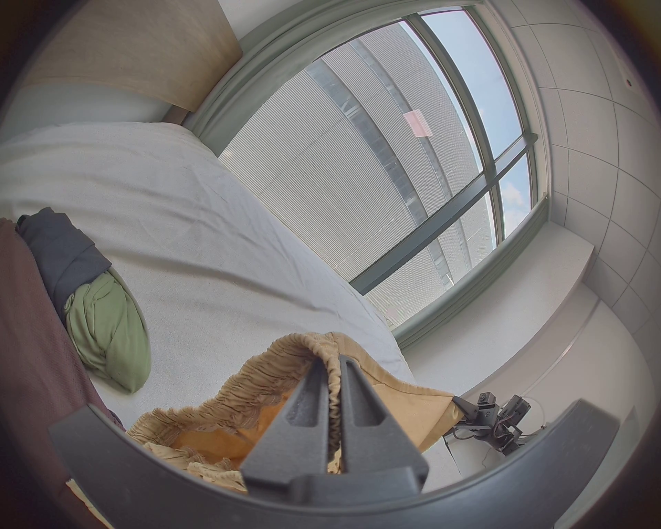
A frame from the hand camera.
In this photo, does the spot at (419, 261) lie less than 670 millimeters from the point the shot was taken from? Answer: No.
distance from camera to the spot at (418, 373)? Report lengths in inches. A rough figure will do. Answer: About 64 inches.
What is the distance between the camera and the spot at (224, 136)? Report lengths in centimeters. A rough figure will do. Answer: About 70 centimeters.
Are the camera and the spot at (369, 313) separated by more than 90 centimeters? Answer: Yes.
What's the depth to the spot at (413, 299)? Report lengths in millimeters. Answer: About 1622 millimeters.
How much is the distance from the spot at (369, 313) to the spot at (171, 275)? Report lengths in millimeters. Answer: About 1140 millimeters.
